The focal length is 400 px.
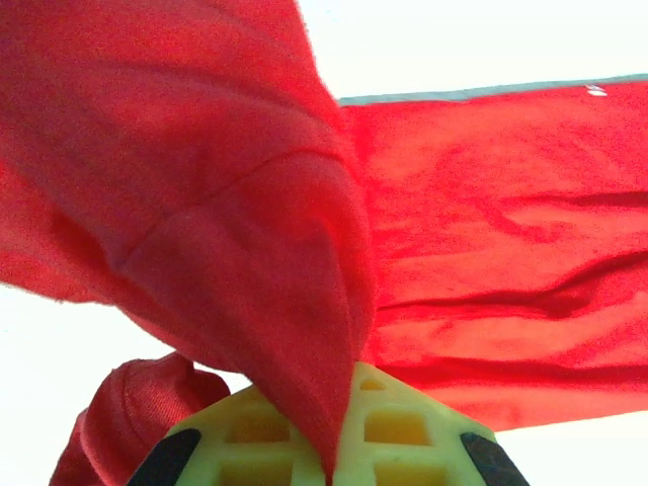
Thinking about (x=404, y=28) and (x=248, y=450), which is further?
(x=404, y=28)

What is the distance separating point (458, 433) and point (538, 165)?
268 mm

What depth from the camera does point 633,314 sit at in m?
0.28

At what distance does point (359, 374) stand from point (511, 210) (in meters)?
0.24

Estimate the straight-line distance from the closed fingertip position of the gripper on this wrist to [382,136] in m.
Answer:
0.22

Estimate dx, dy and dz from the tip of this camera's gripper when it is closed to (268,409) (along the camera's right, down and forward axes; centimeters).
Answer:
(-1.1, -0.4, -2.2)

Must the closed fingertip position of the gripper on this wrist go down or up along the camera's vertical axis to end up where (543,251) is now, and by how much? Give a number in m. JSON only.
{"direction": "up", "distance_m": 0.028}

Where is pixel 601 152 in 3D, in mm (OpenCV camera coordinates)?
(197, -64, 277)

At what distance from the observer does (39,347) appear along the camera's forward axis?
294 mm

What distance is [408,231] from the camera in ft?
0.93

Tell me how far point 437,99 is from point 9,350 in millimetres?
365

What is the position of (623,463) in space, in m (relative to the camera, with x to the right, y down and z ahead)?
(0.224, 0.165, 0.293)

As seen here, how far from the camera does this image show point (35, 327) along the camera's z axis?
292 mm

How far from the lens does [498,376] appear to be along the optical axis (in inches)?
11.29

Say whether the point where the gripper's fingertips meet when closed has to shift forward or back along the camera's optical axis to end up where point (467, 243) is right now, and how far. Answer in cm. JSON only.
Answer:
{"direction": "forward", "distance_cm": 19.1}

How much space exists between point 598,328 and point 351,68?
0.26 meters

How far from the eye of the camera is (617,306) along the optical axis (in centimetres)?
28.1

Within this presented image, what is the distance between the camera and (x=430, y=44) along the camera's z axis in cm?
27.2

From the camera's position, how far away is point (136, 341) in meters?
0.29

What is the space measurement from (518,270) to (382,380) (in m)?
0.24

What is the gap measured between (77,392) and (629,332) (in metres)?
0.41

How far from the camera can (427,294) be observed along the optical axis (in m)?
0.29

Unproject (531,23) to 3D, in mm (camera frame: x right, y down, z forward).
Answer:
(143, -151, 270)

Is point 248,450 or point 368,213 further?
point 368,213
